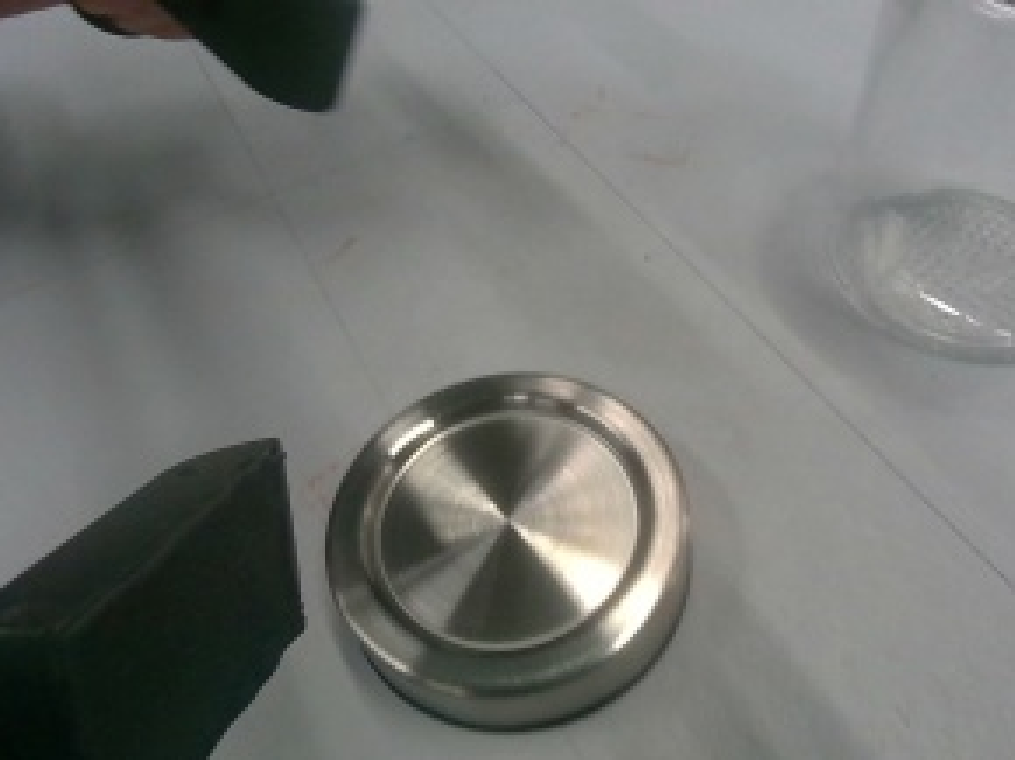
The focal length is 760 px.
The real-world width of the lid is close to 2.7 inches.
